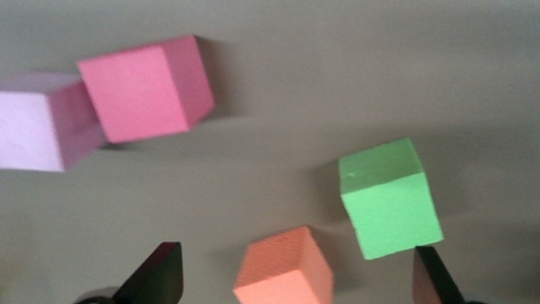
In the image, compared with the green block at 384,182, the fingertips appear lower.
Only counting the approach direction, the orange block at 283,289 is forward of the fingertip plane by 13.9cm.
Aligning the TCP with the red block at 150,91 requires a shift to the left.
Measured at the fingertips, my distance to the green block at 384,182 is 12.4cm.
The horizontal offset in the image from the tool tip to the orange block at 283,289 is 2.2cm to the left.
